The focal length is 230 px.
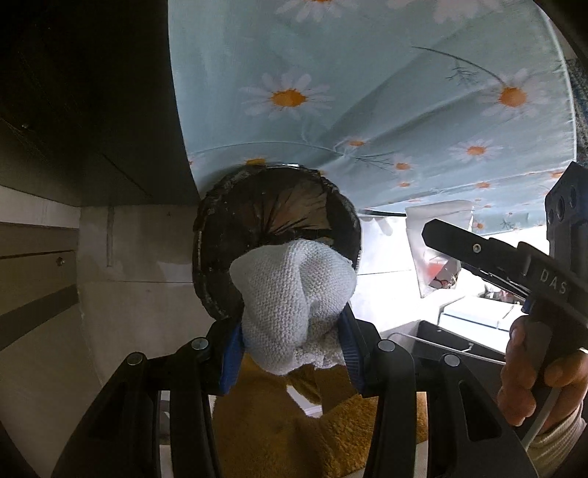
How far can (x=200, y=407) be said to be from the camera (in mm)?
46

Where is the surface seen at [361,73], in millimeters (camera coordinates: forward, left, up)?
(100, -39, 100)

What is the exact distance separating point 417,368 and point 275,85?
0.163m

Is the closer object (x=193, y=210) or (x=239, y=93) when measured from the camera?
(x=239, y=93)

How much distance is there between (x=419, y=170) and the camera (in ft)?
0.816

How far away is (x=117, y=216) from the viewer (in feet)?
2.089

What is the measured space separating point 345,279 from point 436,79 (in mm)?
130

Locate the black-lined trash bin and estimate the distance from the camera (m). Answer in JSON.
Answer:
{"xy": [272, 228], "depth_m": 0.441}

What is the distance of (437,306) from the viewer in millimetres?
1301

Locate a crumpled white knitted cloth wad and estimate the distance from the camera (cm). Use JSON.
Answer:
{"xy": [294, 301], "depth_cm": 8.8}

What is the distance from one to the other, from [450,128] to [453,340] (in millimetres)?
1230

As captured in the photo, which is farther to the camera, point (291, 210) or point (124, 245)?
point (124, 245)

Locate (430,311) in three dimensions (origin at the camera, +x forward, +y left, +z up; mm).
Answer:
(1273, -905, -441)

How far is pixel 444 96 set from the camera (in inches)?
3.94

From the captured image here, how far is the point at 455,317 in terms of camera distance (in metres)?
1.185

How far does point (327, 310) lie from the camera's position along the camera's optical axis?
96 mm

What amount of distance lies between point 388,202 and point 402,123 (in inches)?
11.75

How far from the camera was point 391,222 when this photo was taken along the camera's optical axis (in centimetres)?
110.3
